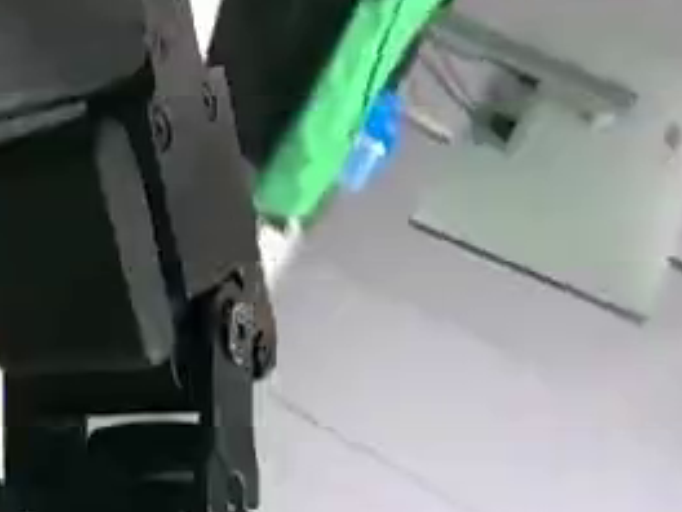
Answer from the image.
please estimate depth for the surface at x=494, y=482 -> approx. 1.91 m
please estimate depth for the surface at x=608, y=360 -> approx. 2.16 m
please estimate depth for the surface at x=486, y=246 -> approx. 1.41 m
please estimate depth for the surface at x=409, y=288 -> approx. 2.10 m
